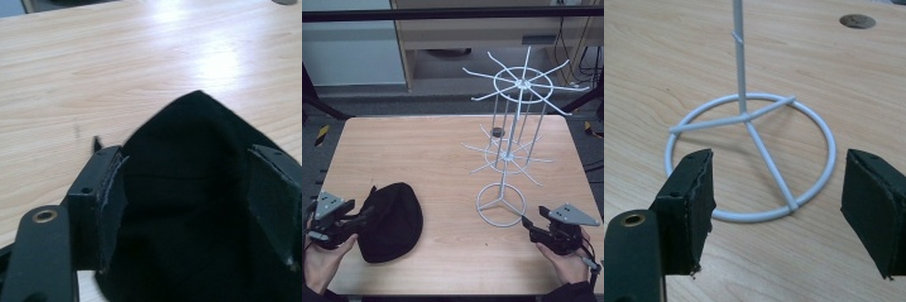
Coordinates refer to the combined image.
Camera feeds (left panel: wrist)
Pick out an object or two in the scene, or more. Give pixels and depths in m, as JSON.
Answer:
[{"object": "cloth", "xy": [188, 189], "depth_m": 0.232}]

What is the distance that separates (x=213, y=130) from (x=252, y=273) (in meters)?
0.129

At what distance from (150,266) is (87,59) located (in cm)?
27.4

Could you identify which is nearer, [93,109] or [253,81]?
[93,109]

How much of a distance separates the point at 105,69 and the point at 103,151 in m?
0.269

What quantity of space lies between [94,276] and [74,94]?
202mm

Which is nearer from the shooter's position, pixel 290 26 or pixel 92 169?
pixel 92 169

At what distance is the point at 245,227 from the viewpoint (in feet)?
0.695

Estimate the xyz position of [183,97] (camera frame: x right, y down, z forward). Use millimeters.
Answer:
(37, -61, 311)

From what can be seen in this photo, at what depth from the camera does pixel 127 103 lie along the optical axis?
1.016 ft

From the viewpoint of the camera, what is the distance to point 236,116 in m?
0.293

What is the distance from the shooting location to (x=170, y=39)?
392 mm

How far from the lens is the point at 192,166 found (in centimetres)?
24.5

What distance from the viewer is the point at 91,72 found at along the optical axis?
0.345m

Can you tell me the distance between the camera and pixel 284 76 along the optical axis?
0.341 m

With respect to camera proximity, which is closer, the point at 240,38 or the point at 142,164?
the point at 142,164

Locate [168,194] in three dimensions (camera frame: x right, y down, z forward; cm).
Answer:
(1.4, 3.6, 22.9)

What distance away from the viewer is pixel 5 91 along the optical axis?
1.060ft
